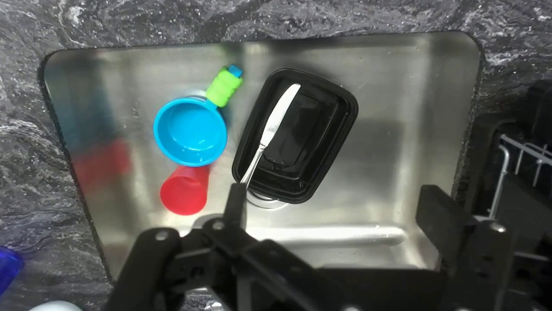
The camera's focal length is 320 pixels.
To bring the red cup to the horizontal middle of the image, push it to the right.
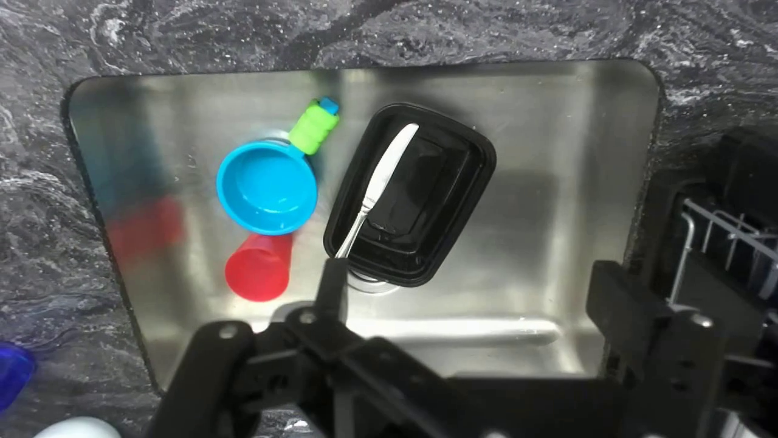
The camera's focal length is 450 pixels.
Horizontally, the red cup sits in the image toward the left.
